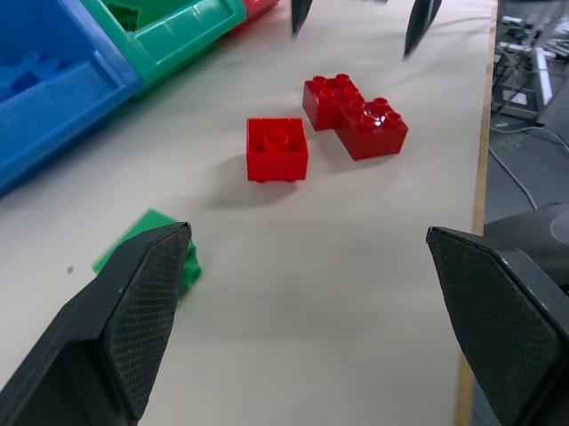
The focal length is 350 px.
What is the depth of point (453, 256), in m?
0.09
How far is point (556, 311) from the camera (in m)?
0.06
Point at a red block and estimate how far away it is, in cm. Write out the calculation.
Location: (277, 148)
Endpoints: (277, 118), (277, 180)
Apparent span = 180 − 118 = 62 px
True span ≈ 3.5 cm
Depth = focal length × true span ÷ apparent span = 350 × 3.5 ÷ 62 = 19.8 cm
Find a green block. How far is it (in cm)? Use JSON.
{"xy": [158, 35], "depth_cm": 22.0}
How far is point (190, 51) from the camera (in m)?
0.24
